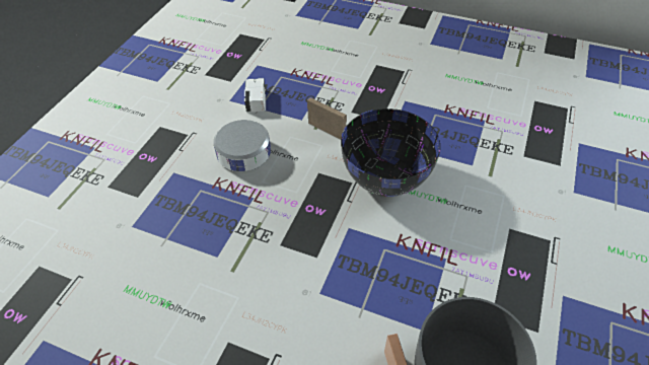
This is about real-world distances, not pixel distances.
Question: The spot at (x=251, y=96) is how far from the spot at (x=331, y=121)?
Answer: 5.8 in

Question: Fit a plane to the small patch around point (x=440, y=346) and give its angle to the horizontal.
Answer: 0 deg

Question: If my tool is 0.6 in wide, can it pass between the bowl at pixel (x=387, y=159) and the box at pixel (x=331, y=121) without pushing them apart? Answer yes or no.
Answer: yes

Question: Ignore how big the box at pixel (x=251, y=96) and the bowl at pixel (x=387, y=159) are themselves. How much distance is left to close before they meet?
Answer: 7.0 in

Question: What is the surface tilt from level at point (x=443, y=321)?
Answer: 86 deg

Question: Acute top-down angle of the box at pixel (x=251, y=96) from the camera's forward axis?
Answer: 3 deg

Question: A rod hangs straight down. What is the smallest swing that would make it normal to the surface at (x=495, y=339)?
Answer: 85 deg

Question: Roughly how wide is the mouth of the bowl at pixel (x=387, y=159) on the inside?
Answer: 5.3 in

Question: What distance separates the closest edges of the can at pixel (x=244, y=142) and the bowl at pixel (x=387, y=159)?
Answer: 4.6 in

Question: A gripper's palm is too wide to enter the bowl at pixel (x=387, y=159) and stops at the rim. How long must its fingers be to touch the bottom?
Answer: 2.8 in

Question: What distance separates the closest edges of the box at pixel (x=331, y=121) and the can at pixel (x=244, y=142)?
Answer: 3.0 in

